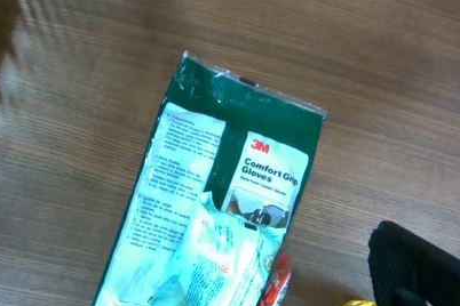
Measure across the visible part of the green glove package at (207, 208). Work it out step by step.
Actual size ≈ 12.4 cm
Edge pixels: (136, 184), (284, 234)
Size in pixels = sqrt((284 - 136)^2 + (234 - 184)^2) = 156 px
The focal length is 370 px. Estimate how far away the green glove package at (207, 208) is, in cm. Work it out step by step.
Depth = focal length * actual size / size in pixels = 370 * 12.4 / 156 = 29.4 cm
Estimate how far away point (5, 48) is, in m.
0.30
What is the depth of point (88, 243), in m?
0.29
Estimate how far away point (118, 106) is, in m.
0.31
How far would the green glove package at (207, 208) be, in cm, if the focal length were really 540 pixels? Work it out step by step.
Depth = focal length * actual size / size in pixels = 540 * 12.4 / 156 = 42.9 cm
